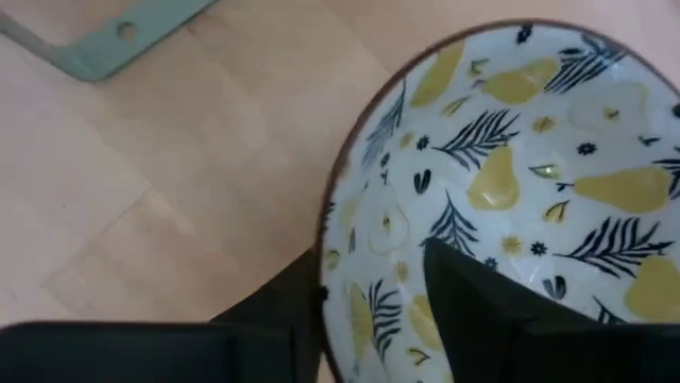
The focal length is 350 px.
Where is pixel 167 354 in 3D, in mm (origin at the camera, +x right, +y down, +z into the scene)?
(-18, 17, 36)

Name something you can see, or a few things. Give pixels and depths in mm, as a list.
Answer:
- whitish bowl [510,160]: 125 mm

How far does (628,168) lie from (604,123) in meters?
0.018

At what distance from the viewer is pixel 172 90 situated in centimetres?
12.6

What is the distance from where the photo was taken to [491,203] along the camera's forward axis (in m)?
0.127

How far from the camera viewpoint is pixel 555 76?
10.3 cm

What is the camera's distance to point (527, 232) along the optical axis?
0.420ft

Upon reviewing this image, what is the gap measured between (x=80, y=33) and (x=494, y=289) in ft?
0.509

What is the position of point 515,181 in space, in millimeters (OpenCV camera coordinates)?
(64, -4, 126)

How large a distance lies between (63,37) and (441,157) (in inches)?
5.51

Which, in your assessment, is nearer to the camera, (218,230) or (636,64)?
(636,64)

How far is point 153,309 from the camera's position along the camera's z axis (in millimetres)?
122

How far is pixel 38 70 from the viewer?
0.119m

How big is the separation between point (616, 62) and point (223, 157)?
129 mm

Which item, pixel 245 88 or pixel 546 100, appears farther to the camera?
pixel 245 88

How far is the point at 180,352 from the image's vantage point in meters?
0.036

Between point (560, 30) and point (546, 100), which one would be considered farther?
point (546, 100)

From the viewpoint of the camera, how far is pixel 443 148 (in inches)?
4.70
